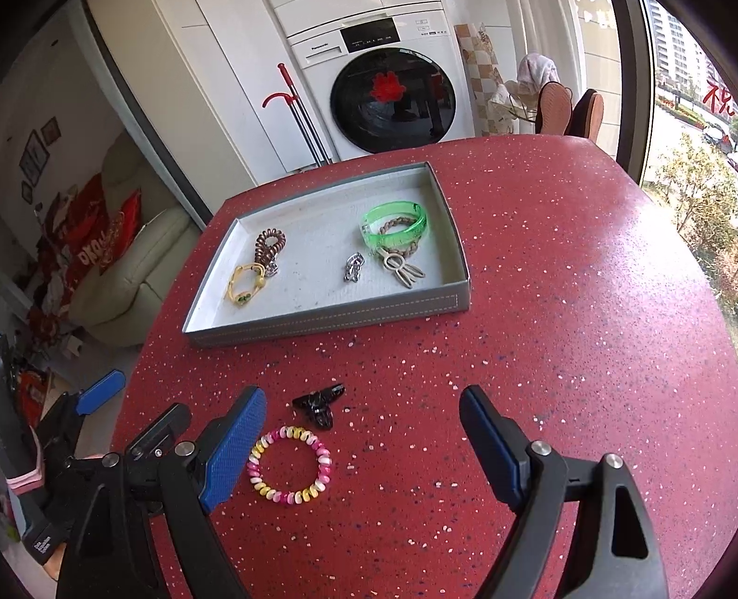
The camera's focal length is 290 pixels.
The additional distance from the camera to the point at 188,283, beyond the point at 398,364, is eighteen centimetres.
Of the point at 590,429 and the point at 576,149, nearest the camera position is the point at 590,429.
The estimated depth of the point at 194,398 from the camera is twenty-five centimetres.
From the camera's viewpoint, the closer of the point at 142,296 and the point at 314,364 is the point at 314,364.
